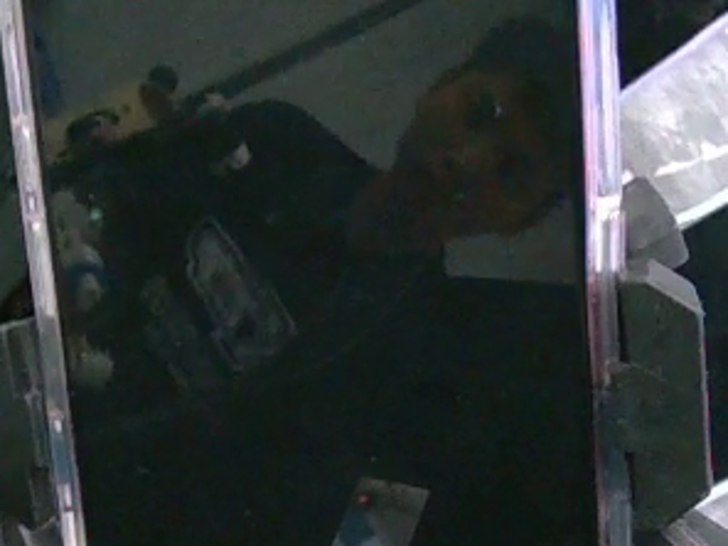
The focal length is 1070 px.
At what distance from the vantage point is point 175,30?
0.12 metres

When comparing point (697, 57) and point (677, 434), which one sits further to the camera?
point (697, 57)

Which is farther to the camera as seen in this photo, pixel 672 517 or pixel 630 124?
pixel 630 124

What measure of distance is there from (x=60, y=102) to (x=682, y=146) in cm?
43.2

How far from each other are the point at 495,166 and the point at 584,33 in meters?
0.02

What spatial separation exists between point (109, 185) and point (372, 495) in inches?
1.90

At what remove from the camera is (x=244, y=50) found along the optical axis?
0.396ft

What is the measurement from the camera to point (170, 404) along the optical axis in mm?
130

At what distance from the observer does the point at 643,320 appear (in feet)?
0.39

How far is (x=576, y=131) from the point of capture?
118 millimetres

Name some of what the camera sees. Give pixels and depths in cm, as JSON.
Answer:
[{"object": "phone", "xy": [320, 382], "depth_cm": 12.6}]

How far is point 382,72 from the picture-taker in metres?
0.12

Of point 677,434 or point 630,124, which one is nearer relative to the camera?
point 677,434

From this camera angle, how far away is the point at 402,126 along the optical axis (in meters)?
0.12

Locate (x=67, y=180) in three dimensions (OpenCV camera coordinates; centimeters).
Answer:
(-3.5, -1.1, 12.8)

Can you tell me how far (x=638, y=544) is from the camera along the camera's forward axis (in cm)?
12.4

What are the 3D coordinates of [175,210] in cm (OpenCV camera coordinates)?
(-2.2, -0.7, 12.5)

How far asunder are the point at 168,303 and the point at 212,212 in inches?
0.49
